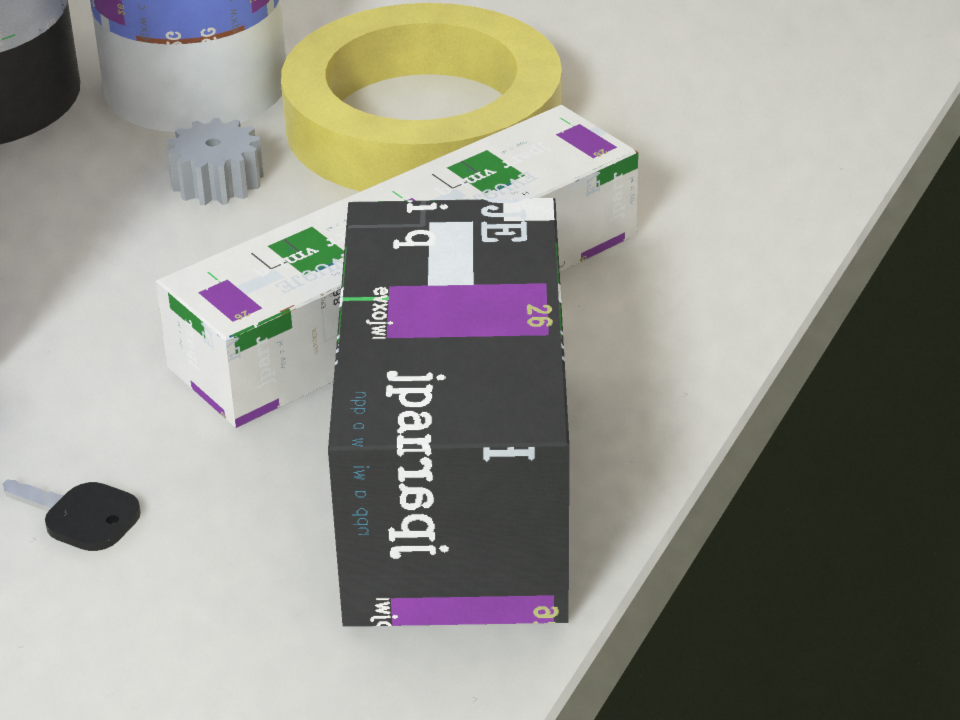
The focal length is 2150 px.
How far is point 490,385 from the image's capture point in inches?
24.21

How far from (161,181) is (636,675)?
0.82 m

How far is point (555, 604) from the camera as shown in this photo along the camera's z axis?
63.1 centimetres

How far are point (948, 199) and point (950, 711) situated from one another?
0.40 metres

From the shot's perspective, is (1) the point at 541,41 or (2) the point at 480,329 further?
(1) the point at 541,41

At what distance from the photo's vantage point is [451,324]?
2.095 ft

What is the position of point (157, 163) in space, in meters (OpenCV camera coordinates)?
(-0.127, -0.077, 0.843)

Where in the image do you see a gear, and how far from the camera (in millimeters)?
(215, 161), 812 millimeters

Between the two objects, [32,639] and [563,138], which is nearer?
[32,639]

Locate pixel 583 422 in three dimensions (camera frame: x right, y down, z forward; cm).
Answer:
(3.4, 2.1, 71.1)

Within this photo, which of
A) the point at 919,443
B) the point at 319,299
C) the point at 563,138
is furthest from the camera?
the point at 919,443

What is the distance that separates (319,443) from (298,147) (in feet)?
0.57

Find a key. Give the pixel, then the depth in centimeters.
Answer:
(82,512), 67.6 centimeters

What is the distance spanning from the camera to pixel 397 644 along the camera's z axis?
2.071 feet

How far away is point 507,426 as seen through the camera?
1.969 feet

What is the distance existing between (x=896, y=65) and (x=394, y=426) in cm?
37.8

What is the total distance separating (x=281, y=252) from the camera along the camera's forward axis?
2.383 feet

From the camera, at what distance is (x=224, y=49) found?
0.84 m

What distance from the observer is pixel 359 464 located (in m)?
0.60
